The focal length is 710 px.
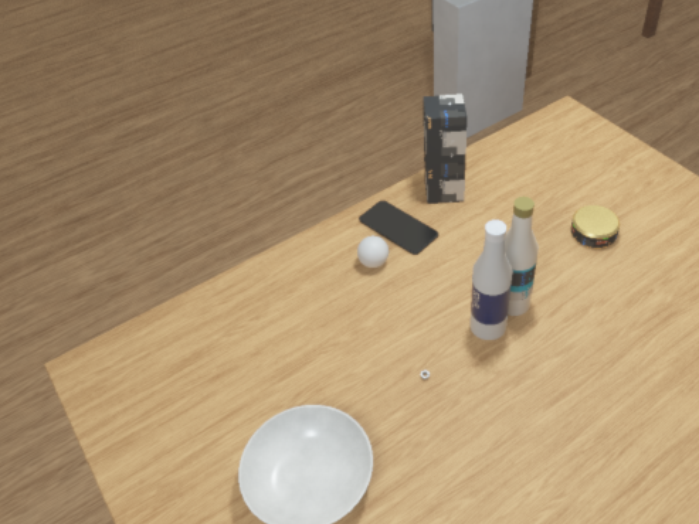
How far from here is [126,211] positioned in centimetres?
266.6

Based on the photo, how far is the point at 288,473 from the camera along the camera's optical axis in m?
1.034

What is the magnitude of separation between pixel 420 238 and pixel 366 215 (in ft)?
0.396

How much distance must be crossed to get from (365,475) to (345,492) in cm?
3.8

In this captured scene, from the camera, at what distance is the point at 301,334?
1201 mm

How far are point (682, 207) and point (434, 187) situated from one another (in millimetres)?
476

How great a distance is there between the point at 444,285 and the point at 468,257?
0.080 metres

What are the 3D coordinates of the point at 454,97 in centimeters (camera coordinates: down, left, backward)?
(-30.0, -19.1, -126.9)

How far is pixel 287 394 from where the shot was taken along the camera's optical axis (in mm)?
1127

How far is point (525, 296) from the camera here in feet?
3.778

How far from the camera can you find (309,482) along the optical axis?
1022 millimetres

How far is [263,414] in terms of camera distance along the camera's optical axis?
3.634 ft

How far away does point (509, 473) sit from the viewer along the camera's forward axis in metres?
1.003

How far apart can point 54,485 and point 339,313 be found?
1165 mm

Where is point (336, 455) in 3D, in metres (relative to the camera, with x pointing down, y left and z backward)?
(0.277, 0.016, -1.045)

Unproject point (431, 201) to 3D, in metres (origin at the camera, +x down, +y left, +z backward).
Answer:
(-0.118, -0.162, -1.379)

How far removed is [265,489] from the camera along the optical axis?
1.015 m
